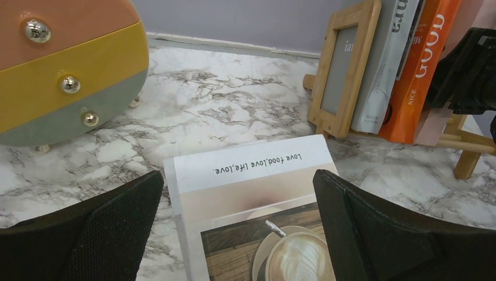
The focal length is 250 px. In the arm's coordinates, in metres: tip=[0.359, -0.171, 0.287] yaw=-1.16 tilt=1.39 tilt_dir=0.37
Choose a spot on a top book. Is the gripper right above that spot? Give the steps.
Top book: pixel (243, 200)
Where the gripper would land: (221, 208)
Gap right in the picture ~ 0.019 m
Gap up in the picture ~ 0.007 m
Picture right, in the arm's axes = (cos(yaw), sin(yaw)) = (cos(-1.16), sin(-1.16)) = (0.399, -0.917)
Picture up, in the arm's axes = (-sin(yaw), cos(yaw)) = (0.917, 0.399)
Move = gap right * picture right + gap up * picture up = 0.019 * (0.399, -0.917) + 0.007 * (0.917, 0.399) = (0.014, -0.015) m
Target = tip + move = (0.359, -0.171) + (0.014, -0.015) = (0.373, -0.186) m
Distance to move = sqrt(0.014**2 + (-0.015)**2) = 0.021 m
Lined up (within 0.02 m)? 0.021 >= 0.02, so no
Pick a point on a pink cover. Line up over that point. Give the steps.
Pink cover: pixel (476, 16)
Where the gripper would land: (221, 208)
Gap right in the picture ~ 0.314 m
Gap up in the picture ~ 0.248 m
Picture right, in the arm's axes = (cos(yaw), sin(yaw)) = (cos(-1.16), sin(-1.16)) = (0.399, -0.917)
Picture up, in the arm's axes = (-sin(yaw), cos(yaw)) = (0.917, 0.399)
Move = gap right * picture right + gap up * picture up = 0.314 * (0.399, -0.917) + 0.248 * (0.917, 0.399) = (0.353, -0.189) m
Target = tip + move = (0.359, -0.171) + (0.353, -0.189) = (0.712, -0.360) m
Distance to move = sqrt(0.353**2 + (-0.189)**2) = 0.400 m
Lined up already (within 0.02 m)? 0.400 >= 0.02, so no
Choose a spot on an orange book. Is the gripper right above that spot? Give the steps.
Orange book: pixel (410, 88)
Where the gripper would land: (221, 208)
Gap right in the picture ~ 0.253 m
Gap up in the picture ~ 0.177 m
Picture right, in the arm's axes = (cos(yaw), sin(yaw)) = (cos(-1.16), sin(-1.16)) = (0.399, -0.917)
Picture up, in the arm's axes = (-sin(yaw), cos(yaw)) = (0.917, 0.399)
Move = gap right * picture right + gap up * picture up = 0.253 * (0.399, -0.917) + 0.177 * (0.917, 0.399) = (0.263, -0.161) m
Target = tip + move = (0.359, -0.171) + (0.263, -0.161) = (0.622, -0.332) m
Distance to move = sqrt(0.263**2 + (-0.161)**2) = 0.308 m
Lined up (within 0.02 m)? 0.308 >= 0.02, so no
